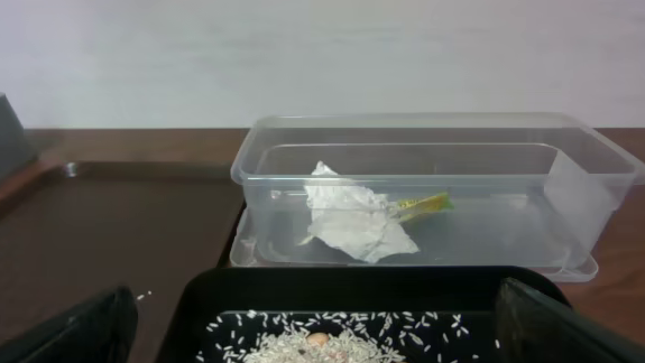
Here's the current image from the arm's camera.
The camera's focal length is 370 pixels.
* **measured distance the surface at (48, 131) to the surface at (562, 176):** 780 millimetres.
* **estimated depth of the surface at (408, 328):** 273 millimetres.
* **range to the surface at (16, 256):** 346 millimetres.
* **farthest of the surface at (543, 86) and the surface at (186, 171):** The surface at (543, 86).
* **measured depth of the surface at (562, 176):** 363 millimetres.
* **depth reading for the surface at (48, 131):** 630 millimetres.
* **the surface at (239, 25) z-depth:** 536 millimetres.
